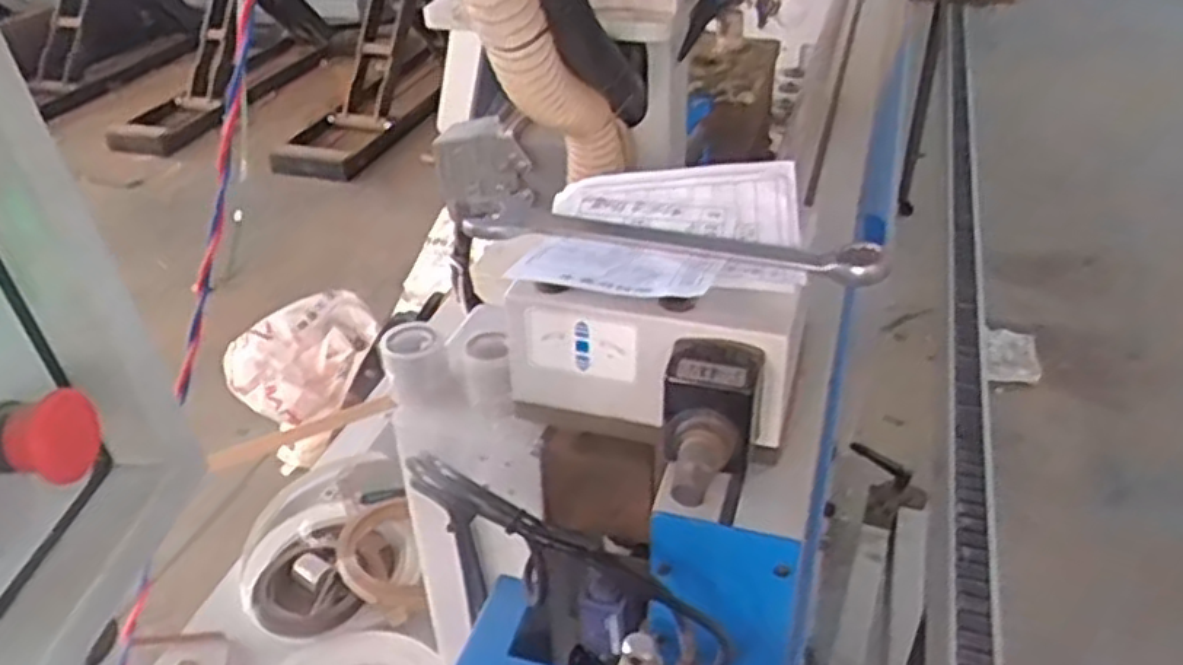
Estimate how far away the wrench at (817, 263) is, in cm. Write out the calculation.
Edges: (470, 218), (888, 271)
Real size across the view ≈ 25.5 cm
Size in the image = √((888 − 470)² + (271 − 218)²) = 421 px
Focal length ≈ 910 px
Distance from the camera = focal length × real size / size in the image = 910 × 25.5 / 421 = 55.1 cm
